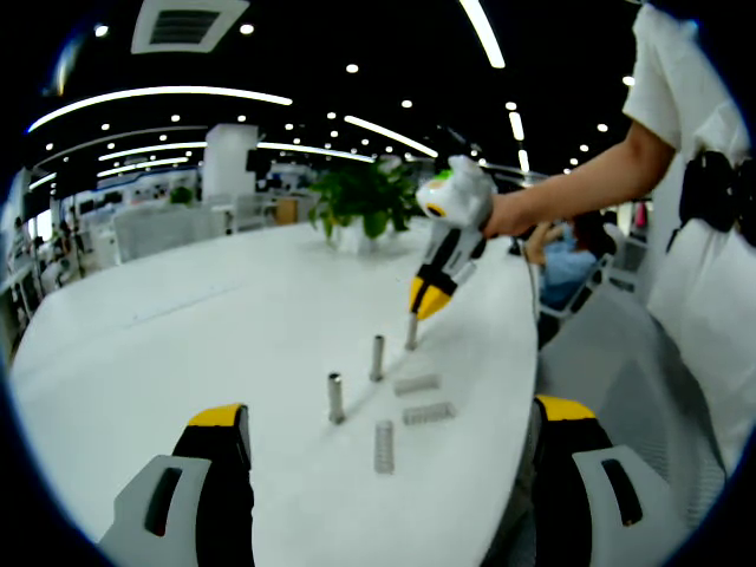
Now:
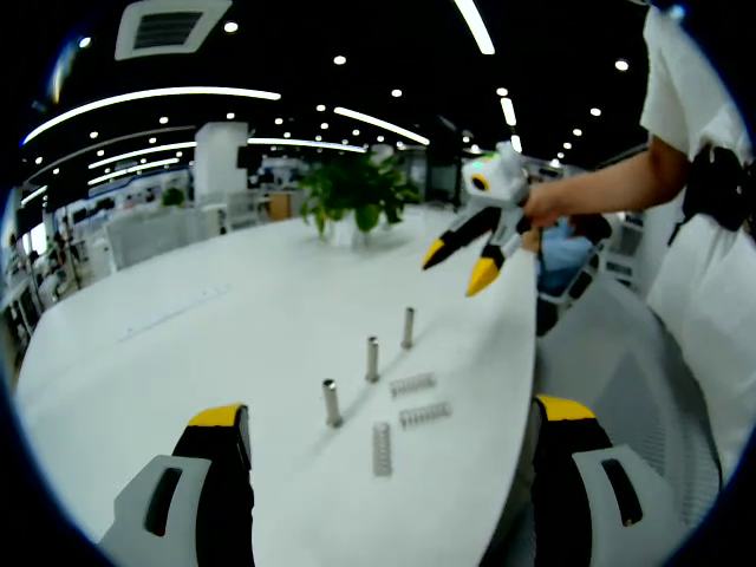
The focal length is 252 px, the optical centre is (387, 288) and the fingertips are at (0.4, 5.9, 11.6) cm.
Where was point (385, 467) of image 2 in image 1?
[386, 465]
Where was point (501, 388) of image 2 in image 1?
[503, 391]
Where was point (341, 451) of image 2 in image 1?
[344, 448]
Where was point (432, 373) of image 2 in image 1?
[436, 375]
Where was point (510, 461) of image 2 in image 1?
[512, 463]
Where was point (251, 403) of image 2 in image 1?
[251, 402]
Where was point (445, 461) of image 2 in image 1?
[448, 460]
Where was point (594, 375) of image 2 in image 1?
[597, 382]
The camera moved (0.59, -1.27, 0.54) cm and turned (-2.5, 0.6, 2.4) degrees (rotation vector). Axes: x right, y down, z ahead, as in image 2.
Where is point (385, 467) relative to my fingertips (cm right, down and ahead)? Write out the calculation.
Same point in image 1: (386, 465)
Lens distortion: too large to triangulate
Depth: about 17.8 cm
Right of the camera: about -0.2 cm
Down from the camera: about 15.5 cm
Offset = (right, down, depth) - fingertips = (-0.2, 15.5, 17.8) - (0.4, 5.9, 11.6) = (-0.6, 9.6, 6.2) cm
Between the fingers? no
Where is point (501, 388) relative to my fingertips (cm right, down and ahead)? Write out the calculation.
Same point in image 1: (503, 391)
Lens distortion: too large to triangulate
Depth: about 26.7 cm
Right of the camera: about 13.9 cm
Down from the camera: about 12.1 cm
Offset = (right, down, depth) - fingertips = (13.9, 12.1, 26.7) - (0.4, 5.9, 11.6) = (13.5, 6.2, 15.1) cm
Between the fingers? no
